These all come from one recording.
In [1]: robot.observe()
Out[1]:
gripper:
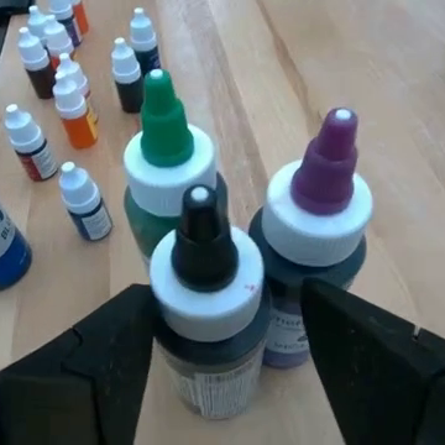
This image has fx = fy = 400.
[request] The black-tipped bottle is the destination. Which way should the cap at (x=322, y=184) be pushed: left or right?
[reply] left
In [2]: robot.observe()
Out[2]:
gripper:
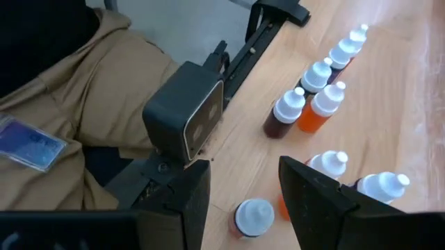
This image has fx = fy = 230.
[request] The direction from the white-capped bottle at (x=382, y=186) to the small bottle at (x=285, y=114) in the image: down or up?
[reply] up
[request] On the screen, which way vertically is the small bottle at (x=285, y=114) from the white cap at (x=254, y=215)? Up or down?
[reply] up
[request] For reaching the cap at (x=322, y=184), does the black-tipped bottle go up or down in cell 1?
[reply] up
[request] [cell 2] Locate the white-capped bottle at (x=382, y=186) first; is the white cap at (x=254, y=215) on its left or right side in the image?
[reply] left
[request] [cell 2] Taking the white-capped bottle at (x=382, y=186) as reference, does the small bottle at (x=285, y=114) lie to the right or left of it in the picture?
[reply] left
